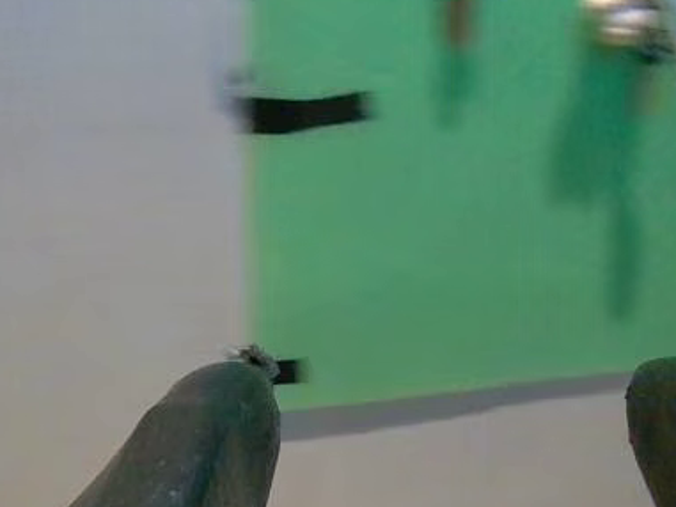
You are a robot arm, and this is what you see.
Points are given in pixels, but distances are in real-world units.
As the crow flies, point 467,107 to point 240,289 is 16.0 cm.
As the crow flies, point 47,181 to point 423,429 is 28.0 cm.
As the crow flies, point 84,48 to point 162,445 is 31.4 cm.
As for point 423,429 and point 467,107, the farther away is point 423,429.
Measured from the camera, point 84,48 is 35.0 cm away.
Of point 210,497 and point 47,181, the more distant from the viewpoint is point 47,181.
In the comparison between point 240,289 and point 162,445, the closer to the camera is point 162,445.
